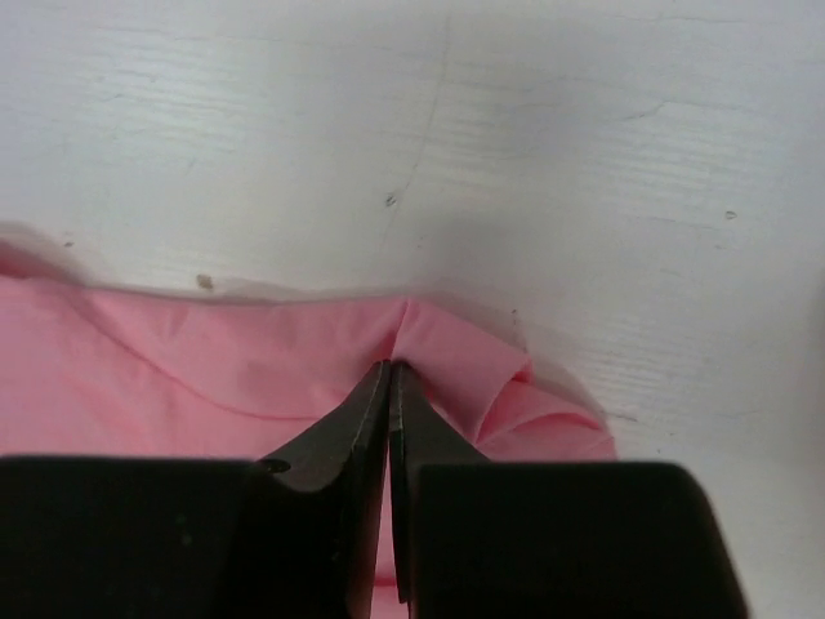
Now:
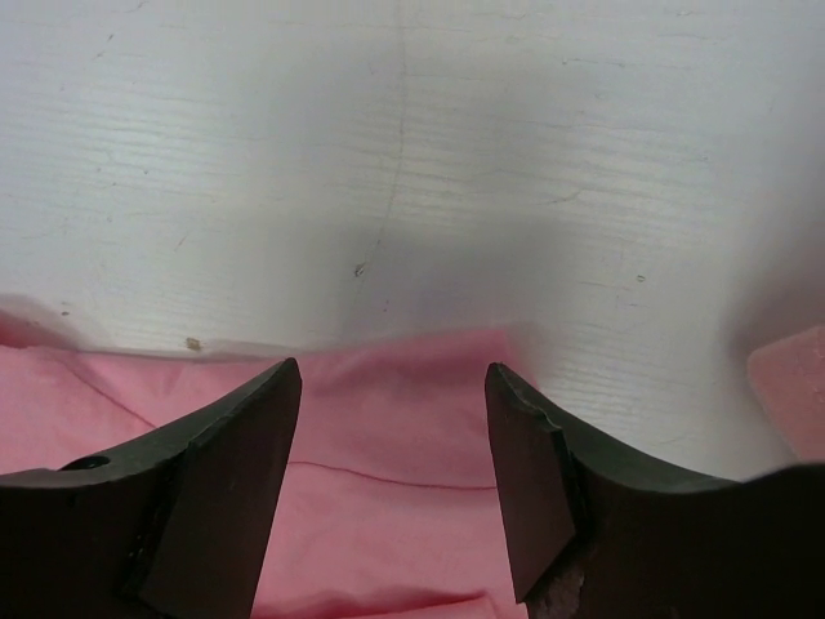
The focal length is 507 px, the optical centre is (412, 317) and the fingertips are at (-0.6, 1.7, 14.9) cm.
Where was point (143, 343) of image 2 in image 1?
[150, 280]
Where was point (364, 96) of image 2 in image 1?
out of view
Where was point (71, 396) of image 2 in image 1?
[72, 334]
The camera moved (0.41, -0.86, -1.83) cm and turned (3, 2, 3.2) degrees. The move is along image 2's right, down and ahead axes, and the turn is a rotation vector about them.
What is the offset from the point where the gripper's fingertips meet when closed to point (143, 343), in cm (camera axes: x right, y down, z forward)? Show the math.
Match in image 1: (150, 280)
Lens distortion: small, but the parallax is too slight for a reliable depth
Estimated depth ~ 19.5 cm
Right of the camera ~ -10.5 cm
Down from the camera ~ 1.0 cm
From the fingertips = (right, down, depth) - fingertips = (-10.5, 1.0, 19.5) - (-0.6, 1.7, 14.9) = (-9.9, -0.7, 4.6) cm
Would the fingertips close on that exact spot? no
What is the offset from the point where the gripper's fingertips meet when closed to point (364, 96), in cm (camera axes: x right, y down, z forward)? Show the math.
Match in image 1: out of view, so can't triangulate
Estimated depth ~ 15.6 cm
Right of the camera = (x - centre x) * depth / focal length = (364 - 412) * 15.6 / 507 = -1.5 cm
Down from the camera = (y - centre y) * depth / focal length = (96 - 317) * 15.6 / 507 = -6.8 cm
From the fingertips = (right, down, depth) - fingertips = (-1.5, -6.8, 15.6) - (-0.6, 1.7, 14.9) = (-0.9, -8.5, 0.7) cm
Would the fingertips close on that exact spot? no
